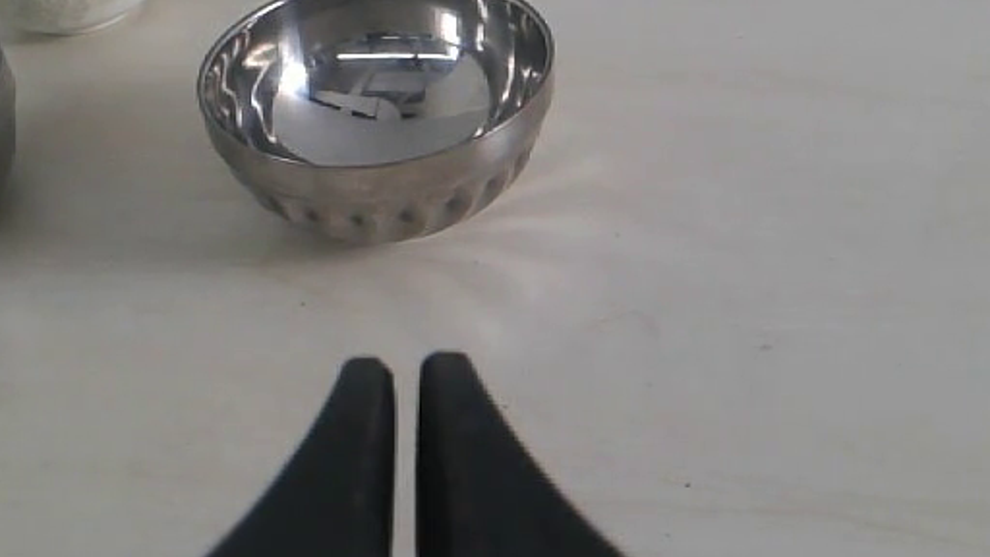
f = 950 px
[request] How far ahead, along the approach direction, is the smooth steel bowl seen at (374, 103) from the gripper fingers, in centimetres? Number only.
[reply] 26.6
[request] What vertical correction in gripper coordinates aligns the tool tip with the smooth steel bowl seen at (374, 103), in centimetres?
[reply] 3.7 down
